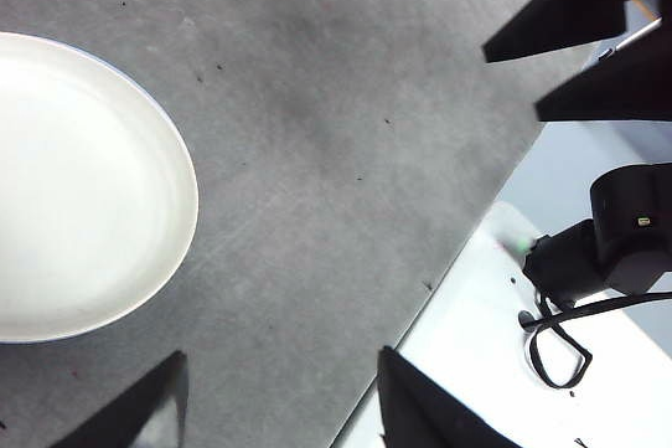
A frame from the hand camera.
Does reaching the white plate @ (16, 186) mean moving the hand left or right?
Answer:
left
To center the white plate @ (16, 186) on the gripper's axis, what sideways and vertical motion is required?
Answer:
left 16.1 centimetres, down 2.3 centimetres
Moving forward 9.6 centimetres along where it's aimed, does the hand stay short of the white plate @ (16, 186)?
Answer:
yep
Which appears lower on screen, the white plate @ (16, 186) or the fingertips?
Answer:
the fingertips
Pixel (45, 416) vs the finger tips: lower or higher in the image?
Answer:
lower
